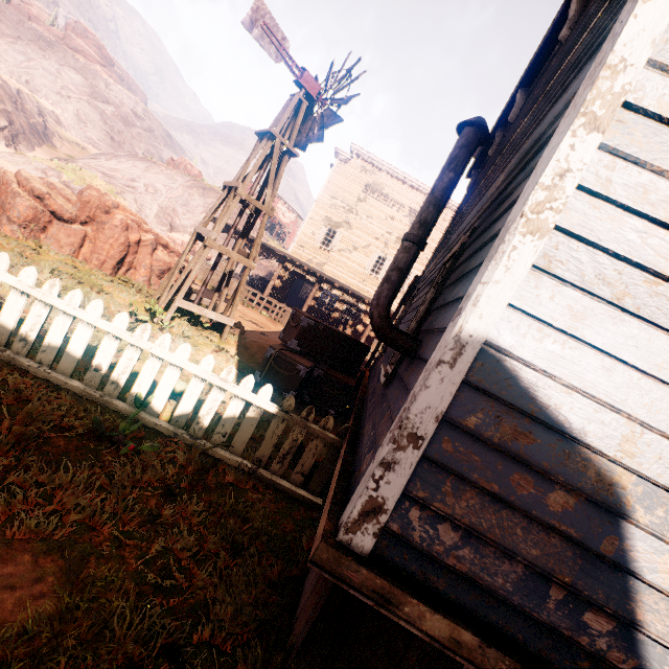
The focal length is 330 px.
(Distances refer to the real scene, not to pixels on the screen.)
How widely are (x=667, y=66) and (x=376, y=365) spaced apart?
20.1 ft

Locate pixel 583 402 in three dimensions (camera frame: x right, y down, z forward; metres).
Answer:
(1.19, 0.33, 1.60)

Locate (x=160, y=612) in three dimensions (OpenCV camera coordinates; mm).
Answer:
(-1085, 1731, 2086)

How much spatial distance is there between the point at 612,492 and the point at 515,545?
1.68 feet

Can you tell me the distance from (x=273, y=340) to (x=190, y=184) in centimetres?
3095

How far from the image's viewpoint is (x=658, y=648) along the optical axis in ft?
5.12

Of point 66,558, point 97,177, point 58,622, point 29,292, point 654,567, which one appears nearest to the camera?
point 654,567

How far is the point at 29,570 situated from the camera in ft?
6.33

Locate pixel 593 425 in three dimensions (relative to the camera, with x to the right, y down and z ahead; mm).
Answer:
(1227, 434, 1587)

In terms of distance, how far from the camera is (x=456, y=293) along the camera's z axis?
2244 mm

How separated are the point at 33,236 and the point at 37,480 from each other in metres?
8.96

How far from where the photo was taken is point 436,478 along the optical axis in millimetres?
1680

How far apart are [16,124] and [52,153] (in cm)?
502

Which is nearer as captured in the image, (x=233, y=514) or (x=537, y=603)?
(x=537, y=603)

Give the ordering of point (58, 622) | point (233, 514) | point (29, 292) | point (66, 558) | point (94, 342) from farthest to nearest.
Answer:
1. point (94, 342)
2. point (29, 292)
3. point (233, 514)
4. point (66, 558)
5. point (58, 622)

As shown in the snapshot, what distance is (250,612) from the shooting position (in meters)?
2.35

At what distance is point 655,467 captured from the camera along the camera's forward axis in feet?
5.09

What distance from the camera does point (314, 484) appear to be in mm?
3826

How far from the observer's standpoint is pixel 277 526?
3.33 metres

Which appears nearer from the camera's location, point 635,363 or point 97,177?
point 635,363

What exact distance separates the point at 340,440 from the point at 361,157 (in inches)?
931

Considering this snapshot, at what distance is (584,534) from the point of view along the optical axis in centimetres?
159
